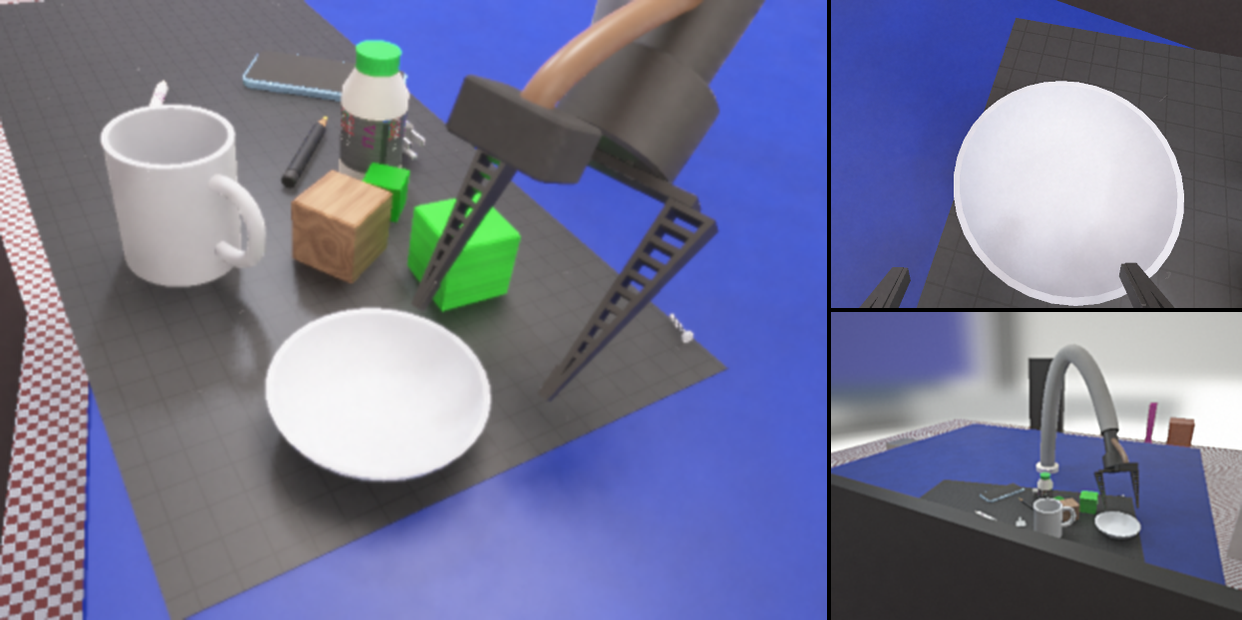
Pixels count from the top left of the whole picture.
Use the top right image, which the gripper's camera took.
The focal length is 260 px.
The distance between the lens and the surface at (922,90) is 0.174 m.
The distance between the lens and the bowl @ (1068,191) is 0.149 m.
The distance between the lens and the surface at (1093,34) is 0.197 m.
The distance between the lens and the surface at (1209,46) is 0.525 m.
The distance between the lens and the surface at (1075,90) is 0.151 m.
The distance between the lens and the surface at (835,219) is 0.141 m.
